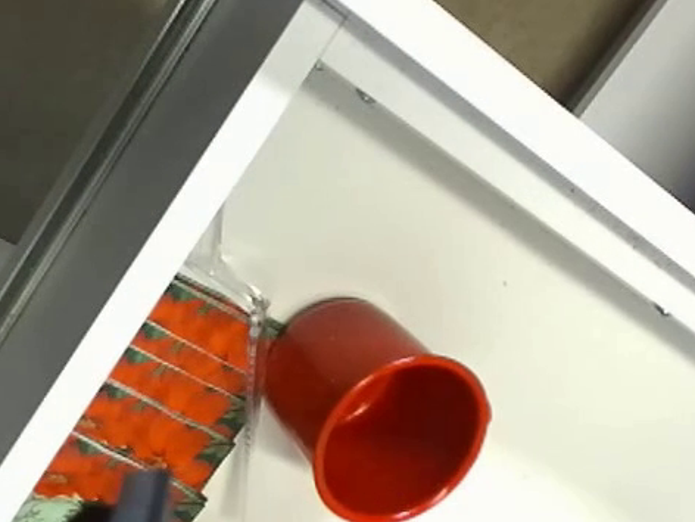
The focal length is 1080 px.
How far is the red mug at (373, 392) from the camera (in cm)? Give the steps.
True size ≈ 11.9 cm
Edge pixels: (324, 301), (434, 503)
Size in pixels = √((434 - 324)² + (503 - 301)²) = 230 px
Depth = focal length × true size / size in pixels = 1080 × 11.9 / 230 = 55.9 cm
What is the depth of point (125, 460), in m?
0.543
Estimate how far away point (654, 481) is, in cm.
67.3
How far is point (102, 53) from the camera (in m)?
1.381
